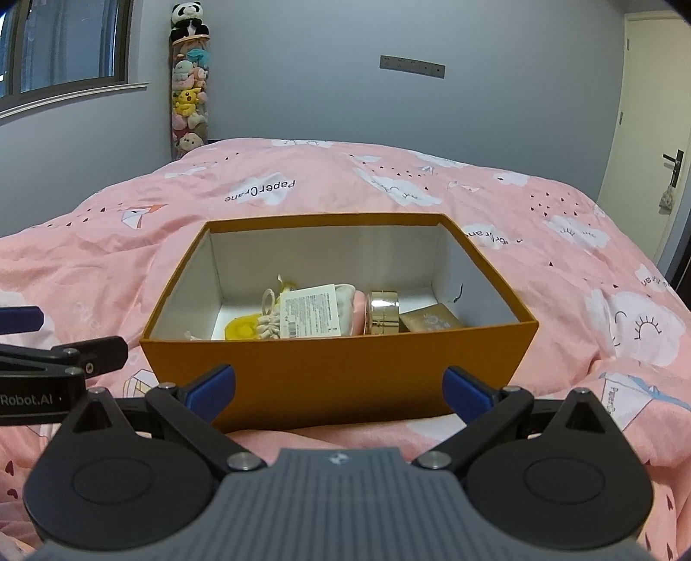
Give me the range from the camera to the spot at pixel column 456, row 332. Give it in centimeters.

around 20.8 cm

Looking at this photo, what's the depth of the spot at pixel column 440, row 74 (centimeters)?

around 167.2 cm

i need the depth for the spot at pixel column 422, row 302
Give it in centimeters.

around 41.4 cm

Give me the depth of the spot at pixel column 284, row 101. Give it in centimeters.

around 186.3 cm

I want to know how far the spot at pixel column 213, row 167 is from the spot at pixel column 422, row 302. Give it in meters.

around 0.681 m

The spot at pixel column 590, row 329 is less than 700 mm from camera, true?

yes

